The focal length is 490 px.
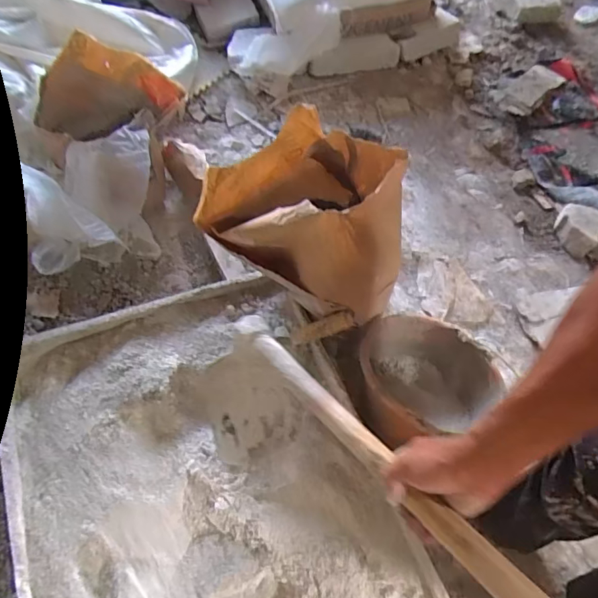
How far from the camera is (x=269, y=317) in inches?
41.67

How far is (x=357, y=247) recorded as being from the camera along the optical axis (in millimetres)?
796

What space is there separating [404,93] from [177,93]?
828 millimetres

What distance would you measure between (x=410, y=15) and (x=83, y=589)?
1.88 metres

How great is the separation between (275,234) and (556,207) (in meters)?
1.07

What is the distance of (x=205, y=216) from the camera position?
902mm

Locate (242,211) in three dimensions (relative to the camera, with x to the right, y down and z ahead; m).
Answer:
(-0.106, -0.166, 0.924)

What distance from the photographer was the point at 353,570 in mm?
826

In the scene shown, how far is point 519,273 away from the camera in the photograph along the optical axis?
51.94 inches

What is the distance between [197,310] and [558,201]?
113.7 centimetres

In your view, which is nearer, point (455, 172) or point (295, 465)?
point (295, 465)

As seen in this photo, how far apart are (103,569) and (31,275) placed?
0.64 metres

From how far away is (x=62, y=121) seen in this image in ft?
4.08

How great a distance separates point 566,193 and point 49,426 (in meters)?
1.49

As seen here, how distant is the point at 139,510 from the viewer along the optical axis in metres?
0.82

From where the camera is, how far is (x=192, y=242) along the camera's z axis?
4.060 feet

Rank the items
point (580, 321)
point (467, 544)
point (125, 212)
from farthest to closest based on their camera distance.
point (125, 212), point (467, 544), point (580, 321)

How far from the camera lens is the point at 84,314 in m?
1.08

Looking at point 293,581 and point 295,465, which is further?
point 295,465

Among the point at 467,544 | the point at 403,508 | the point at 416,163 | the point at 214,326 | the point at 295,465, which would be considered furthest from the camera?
the point at 416,163

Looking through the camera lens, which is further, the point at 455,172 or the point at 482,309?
the point at 455,172

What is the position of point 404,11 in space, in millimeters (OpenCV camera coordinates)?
(363, -995, 1692)

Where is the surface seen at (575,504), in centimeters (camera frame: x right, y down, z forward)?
(40.5, 30.1, 71.7)
